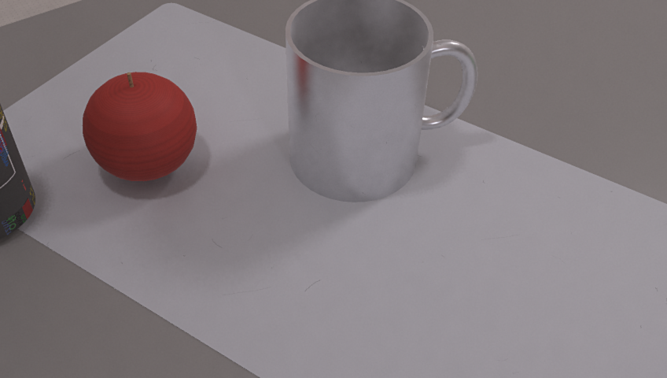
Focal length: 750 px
1. Who is nearer to the camera, the spot at (6, 203) or the spot at (26, 157)? Use a full sentence.
The spot at (6, 203) and the spot at (26, 157) differ in depth, and the closer of them is the spot at (6, 203).
2. Which is closer to where the photo was taken from, the spot at (71, 369) or the spot at (642, 45)? Use a full sentence.
Between the spot at (71, 369) and the spot at (642, 45), the one more in the foreground is the spot at (71, 369).
3. The mug seen at (363, 112) — depth? In centimeters, please. Round it. Use a full sentence.
The mug seen at (363, 112) appears at a camera distance of 45 cm.
4. Order the spot at (665, 128) and the spot at (168, 309) by distance to the camera: which is closest? Use a full sentence.
In the comparison between the spot at (665, 128) and the spot at (168, 309), the closer to the camera is the spot at (168, 309).
5. Estimate the distance from the camera to the spot at (514, 63). In centimeters, please. Round it. Use a full sentence.
Looking through the camera, the spot at (514, 63) is about 62 cm away.
